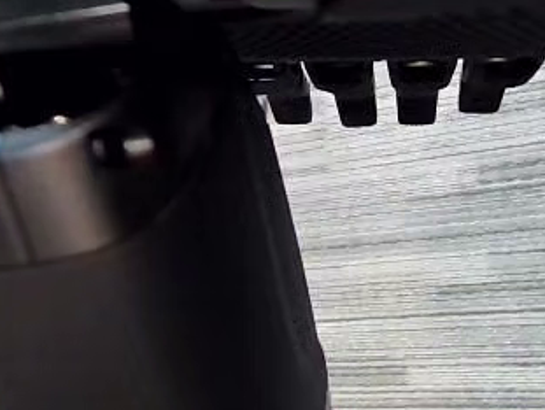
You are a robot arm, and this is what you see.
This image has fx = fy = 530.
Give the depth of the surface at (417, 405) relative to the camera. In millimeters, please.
The range from the camera to the surface at (417, 405) is 556 millimeters.
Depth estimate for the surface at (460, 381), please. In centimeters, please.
The surface at (460, 381) lies at roughly 54 centimeters from the camera.
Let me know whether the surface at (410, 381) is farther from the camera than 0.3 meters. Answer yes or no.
yes
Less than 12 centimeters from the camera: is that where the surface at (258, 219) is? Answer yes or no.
yes
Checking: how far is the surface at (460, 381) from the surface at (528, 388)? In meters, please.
The surface at (460, 381) and the surface at (528, 388) sit about 0.07 meters from each other.
